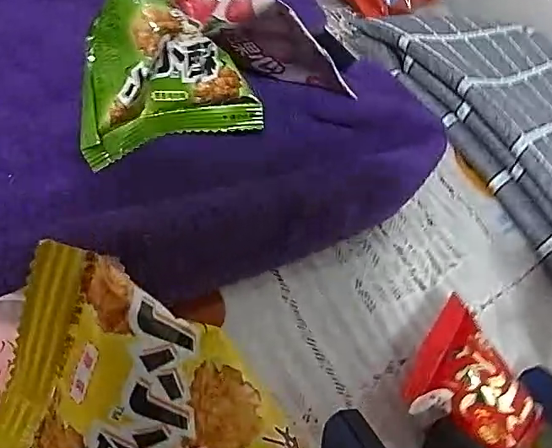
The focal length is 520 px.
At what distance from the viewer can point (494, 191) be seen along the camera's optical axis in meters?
0.26

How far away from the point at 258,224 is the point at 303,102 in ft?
0.29

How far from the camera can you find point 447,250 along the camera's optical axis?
22.5 centimetres

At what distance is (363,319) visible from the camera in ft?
0.60

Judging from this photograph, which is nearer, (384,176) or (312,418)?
(312,418)

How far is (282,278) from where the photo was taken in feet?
0.59

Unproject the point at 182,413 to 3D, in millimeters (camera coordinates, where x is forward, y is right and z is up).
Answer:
(90, -16, -35)

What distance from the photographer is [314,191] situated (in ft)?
0.53

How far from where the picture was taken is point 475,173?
27.1cm

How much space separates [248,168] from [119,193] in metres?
0.05

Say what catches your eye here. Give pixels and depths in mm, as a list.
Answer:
- yellow triangular snack (149, 418): 88 mm

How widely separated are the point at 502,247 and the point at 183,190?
0.16 metres

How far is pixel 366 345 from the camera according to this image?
177 mm

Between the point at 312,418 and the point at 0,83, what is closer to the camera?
the point at 312,418

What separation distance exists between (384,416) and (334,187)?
0.08 m

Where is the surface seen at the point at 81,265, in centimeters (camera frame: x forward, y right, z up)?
(9.0, -3.5, -0.7)

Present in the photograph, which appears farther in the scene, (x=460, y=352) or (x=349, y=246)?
(x=349, y=246)

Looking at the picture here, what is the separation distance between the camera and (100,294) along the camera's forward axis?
9.0 cm
